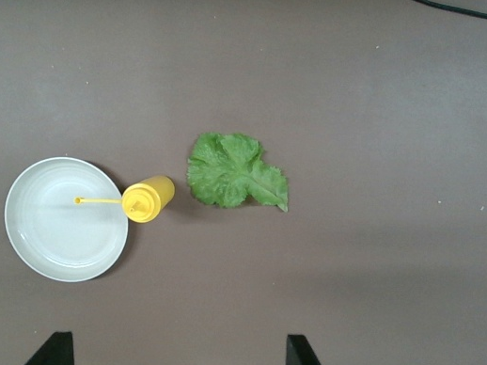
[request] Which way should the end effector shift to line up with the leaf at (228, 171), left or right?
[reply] Easy: right.
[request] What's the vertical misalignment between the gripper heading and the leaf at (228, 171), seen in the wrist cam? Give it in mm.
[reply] It's 73 millimeters up.
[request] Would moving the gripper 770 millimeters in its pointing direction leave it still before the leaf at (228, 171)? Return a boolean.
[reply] False
